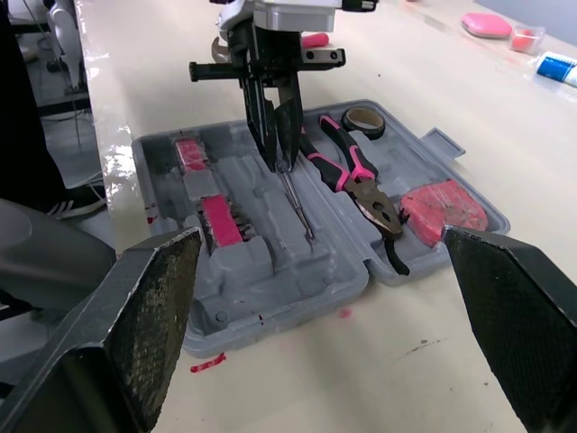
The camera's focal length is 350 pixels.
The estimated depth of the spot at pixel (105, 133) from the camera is 13.3 inches.
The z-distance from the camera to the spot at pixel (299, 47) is 9.6 inches.
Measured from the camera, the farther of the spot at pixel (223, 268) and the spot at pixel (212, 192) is the spot at pixel (212, 192).
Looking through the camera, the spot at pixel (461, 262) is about 3.7 inches away.
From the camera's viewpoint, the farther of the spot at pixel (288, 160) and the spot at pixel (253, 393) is the spot at pixel (288, 160).
